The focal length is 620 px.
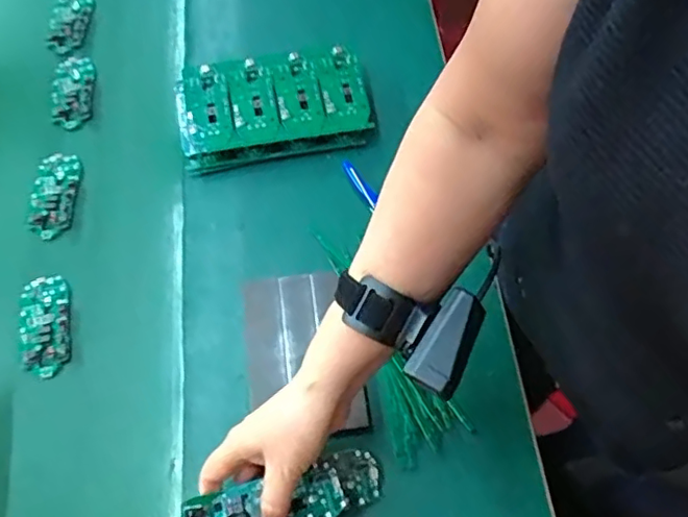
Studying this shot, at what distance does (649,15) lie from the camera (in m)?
0.199

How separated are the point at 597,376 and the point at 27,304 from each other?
1.680ft

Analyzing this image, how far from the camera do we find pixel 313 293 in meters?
0.590

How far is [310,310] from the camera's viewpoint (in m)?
0.584

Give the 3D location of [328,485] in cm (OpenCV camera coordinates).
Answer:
(-1.2, 17.5, 47.6)

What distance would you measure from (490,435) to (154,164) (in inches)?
23.94

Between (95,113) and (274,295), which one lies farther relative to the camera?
(95,113)

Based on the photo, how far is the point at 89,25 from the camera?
2.759ft

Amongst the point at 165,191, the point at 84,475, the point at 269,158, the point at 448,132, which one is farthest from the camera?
the point at 165,191

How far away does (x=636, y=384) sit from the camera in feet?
1.227

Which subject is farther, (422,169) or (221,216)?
(221,216)

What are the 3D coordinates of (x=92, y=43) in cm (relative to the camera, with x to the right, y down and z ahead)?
(-33.4, -28.6, 81.8)

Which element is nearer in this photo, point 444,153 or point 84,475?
point 444,153

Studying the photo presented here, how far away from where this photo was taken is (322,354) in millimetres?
431

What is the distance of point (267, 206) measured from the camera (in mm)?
655

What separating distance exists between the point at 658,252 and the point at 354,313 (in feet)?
0.708

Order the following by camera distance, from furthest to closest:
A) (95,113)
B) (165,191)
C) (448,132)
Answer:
1. (165,191)
2. (95,113)
3. (448,132)

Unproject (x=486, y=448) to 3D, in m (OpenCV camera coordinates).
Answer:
(0.123, 0.165, 0.533)

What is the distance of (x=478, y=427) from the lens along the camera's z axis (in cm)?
54.1

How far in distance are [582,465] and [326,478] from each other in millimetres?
222

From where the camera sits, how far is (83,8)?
831 mm

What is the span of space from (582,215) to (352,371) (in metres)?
0.202

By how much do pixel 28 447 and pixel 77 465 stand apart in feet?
0.146
